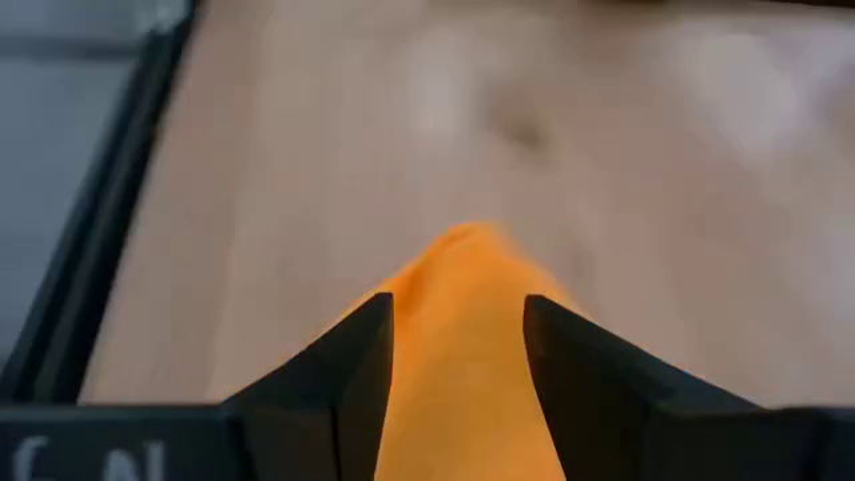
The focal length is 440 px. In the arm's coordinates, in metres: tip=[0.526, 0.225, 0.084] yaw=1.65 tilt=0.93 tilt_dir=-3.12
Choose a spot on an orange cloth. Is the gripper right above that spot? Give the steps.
Orange cloth: pixel (464, 429)
Spot straight below the gripper: (438, 394)
Error right in the picture ≈ 0.011 m
Error up in the picture ≈ -0.013 m
Picture right, in the arm's axes = (cos(yaw), sin(yaw)) = (cos(1.65), sin(1.65)) = (-0.079, 0.997)
Picture up, in the arm's axes = (-sin(yaw), cos(yaw)) = (-0.997, -0.079)
Move = error right · picture right + error up · picture up = 0.011 · (-0.079, 0.997) + (-0.013) · (-0.997, -0.079) = (0.012, 0.012) m
Target = tip + move = (0.526, 0.225) + (0.012, 0.012) = (0.538, 0.237) m
Distance to move = √(0.012² + 0.012²) = 0.017 m
Lined up (within 0.02 m)? 0.017 < 0.02, so yes
